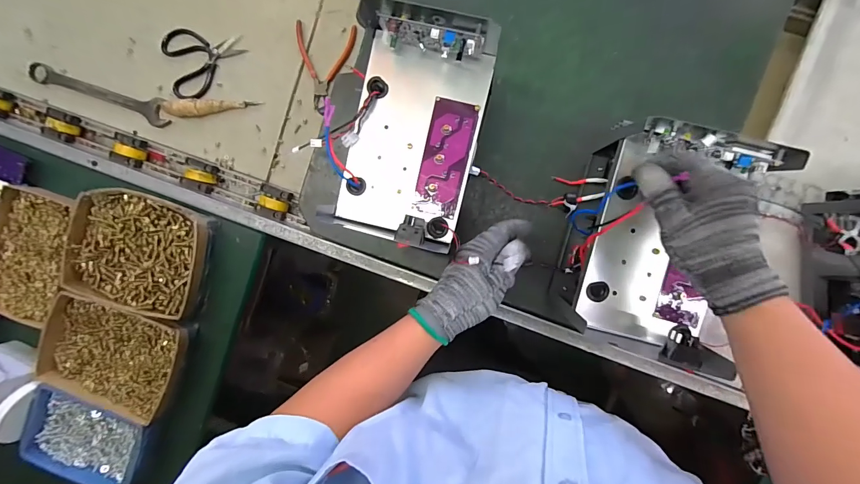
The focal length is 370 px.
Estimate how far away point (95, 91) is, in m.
0.702
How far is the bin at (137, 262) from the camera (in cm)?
60.8
